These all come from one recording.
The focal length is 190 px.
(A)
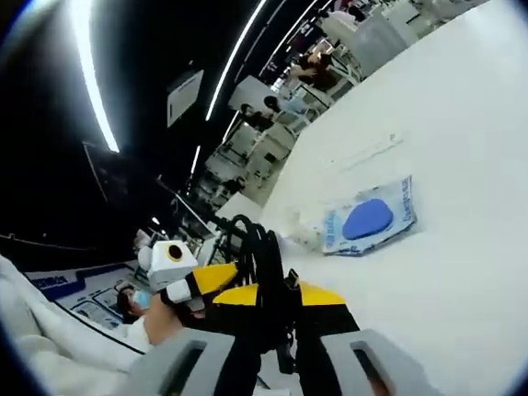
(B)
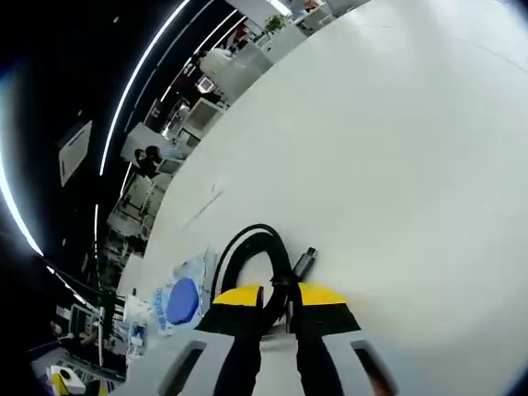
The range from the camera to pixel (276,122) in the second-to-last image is 362cm.
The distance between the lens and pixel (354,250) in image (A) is 31cm.
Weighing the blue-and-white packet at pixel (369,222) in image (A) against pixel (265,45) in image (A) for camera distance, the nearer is the blue-and-white packet at pixel (369,222) in image (A).
